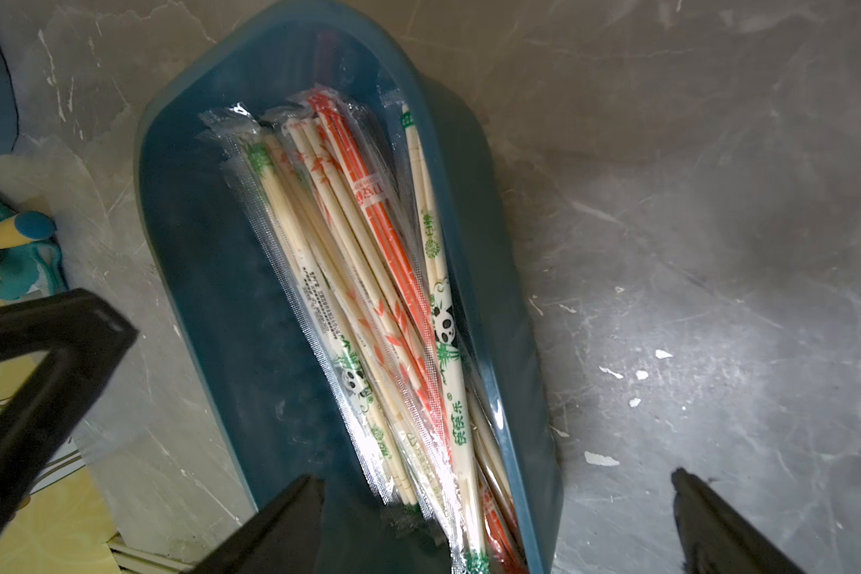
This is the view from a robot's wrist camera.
1. So how far away from us is the shallow teal-blue plastic storage box at (271, 411) in this picture?
Approx. 19.7cm
2. Camera view: the shallow teal-blue plastic storage box at (271, 411) left or right of the gripper?
Left
